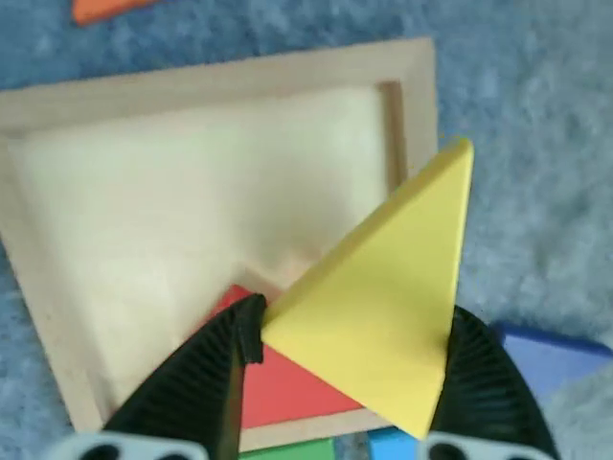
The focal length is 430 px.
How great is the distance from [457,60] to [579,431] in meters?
0.155

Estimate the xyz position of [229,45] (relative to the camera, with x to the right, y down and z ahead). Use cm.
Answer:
(-2.4, -4.9, 11.5)

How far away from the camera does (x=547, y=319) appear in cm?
15.6

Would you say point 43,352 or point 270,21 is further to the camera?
point 43,352

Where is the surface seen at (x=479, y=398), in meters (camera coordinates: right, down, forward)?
(0.031, 0.033, 0.084)

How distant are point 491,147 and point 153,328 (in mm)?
119

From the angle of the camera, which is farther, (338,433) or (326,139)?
(338,433)

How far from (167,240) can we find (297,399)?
0.066 m

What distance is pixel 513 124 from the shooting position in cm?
13.2

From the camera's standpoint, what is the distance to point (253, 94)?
0.365 ft

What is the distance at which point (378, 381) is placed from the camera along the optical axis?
11.1 cm

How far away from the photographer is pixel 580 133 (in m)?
0.136

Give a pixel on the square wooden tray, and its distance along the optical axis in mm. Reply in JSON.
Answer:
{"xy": [192, 91], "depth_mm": 109}

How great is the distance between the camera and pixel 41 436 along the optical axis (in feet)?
0.472

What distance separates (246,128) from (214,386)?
67mm

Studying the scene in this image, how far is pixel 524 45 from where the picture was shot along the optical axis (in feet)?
0.411

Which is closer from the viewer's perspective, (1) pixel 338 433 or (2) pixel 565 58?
(2) pixel 565 58

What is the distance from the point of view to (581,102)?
13.3 centimetres
